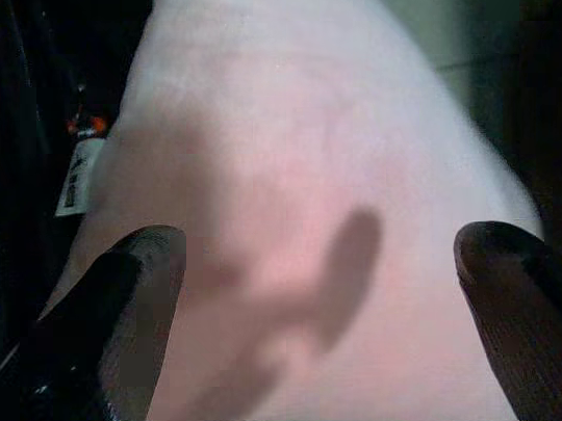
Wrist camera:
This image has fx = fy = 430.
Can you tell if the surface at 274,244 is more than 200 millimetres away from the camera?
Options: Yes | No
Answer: No
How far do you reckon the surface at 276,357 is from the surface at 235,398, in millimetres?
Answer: 19 millimetres
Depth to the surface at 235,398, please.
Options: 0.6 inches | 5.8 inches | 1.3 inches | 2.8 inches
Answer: 5.8 inches
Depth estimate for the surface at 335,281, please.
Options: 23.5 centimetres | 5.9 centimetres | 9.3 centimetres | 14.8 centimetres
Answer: 14.8 centimetres
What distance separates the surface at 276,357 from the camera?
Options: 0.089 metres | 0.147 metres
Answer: 0.147 metres
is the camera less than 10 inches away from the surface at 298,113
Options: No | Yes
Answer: Yes
